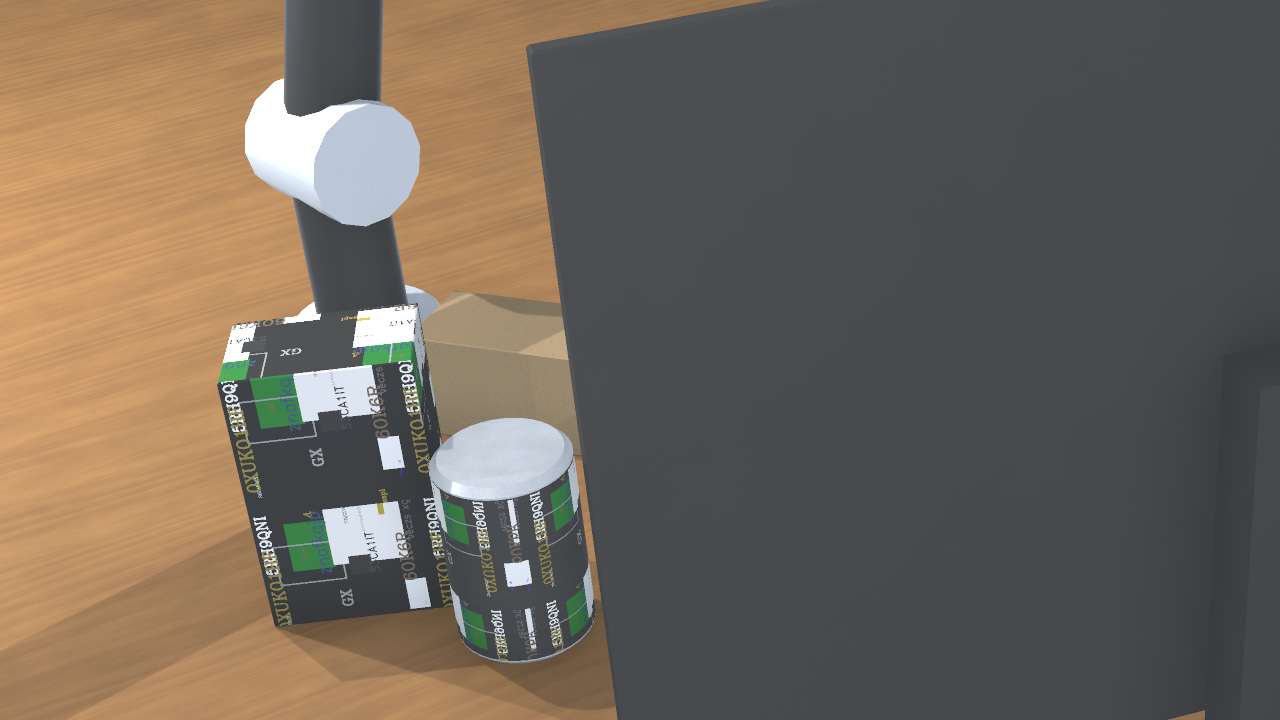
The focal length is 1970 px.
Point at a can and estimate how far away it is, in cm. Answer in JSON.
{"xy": [513, 539], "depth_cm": 98.3}
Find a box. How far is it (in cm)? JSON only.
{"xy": [338, 461], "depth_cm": 102.5}
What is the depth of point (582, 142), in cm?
58.9
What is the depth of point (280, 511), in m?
1.038
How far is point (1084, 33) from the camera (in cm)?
61.3
